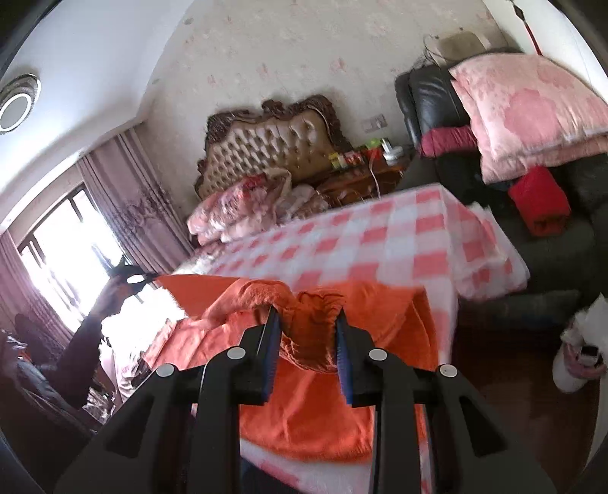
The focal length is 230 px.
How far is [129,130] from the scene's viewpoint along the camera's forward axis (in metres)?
2.261

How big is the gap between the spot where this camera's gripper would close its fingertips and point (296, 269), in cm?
37.3

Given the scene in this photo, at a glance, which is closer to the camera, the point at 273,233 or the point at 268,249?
the point at 268,249

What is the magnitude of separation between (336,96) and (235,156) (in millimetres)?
1141

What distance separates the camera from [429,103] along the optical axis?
0.814 meters

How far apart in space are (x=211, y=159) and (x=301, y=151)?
114.4 centimetres

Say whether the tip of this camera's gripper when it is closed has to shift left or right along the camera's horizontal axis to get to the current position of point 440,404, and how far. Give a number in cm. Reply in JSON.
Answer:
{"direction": "right", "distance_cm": 4.1}

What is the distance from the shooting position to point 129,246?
7.647 feet

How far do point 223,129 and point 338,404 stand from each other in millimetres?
2260

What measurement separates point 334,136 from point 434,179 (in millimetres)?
977

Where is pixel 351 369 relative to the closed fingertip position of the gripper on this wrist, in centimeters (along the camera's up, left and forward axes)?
(-0.4, -1.5, -5.4)

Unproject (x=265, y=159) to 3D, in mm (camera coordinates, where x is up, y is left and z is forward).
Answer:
(802, 351, 1881)

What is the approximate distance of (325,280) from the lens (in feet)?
1.363

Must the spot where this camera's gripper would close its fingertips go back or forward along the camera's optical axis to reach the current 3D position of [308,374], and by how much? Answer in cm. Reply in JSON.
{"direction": "forward", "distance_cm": 11.8}

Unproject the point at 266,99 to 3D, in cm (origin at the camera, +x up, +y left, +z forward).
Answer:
(120.9, 31.2, 155.8)

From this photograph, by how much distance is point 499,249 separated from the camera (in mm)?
423

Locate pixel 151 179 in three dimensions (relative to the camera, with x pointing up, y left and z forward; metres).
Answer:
(1.002, 2.096, 2.586)

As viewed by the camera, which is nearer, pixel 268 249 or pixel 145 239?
pixel 268 249

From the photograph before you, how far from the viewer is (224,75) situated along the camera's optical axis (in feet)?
5.013

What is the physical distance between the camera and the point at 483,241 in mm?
455

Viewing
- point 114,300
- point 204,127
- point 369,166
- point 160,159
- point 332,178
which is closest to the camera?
point 114,300

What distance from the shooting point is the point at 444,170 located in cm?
69.6

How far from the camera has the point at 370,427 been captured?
0.521ft

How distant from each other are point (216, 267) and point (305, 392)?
69.7 cm

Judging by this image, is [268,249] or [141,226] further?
[141,226]

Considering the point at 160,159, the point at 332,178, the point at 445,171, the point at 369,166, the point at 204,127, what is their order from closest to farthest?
the point at 445,171 → the point at 369,166 → the point at 332,178 → the point at 204,127 → the point at 160,159

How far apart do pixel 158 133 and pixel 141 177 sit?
0.670m
